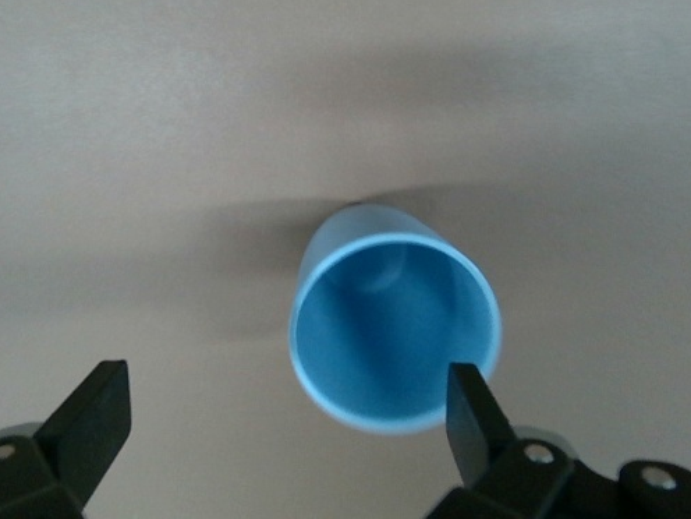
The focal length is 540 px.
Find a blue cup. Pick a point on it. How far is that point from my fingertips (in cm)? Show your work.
Where the fingertips would meet: at (288, 394), depth ~ 16.4 cm
Blue cup: at (393, 306), depth ~ 27.6 cm
Ahead = object depth - fingertip depth = 27.6 - 16.4 = 11.2 cm
Right of the fingertips ~ 4.7 cm
Down from the fingertips ~ -0.3 cm
Total distance = sqrt(ahead**2 + right**2 + down**2) = sqrt(11.2**2 + 4.7**2 + (-0.3)**2) = 12.1 cm
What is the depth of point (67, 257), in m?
0.285
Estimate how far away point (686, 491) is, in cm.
9.3
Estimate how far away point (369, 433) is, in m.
0.312
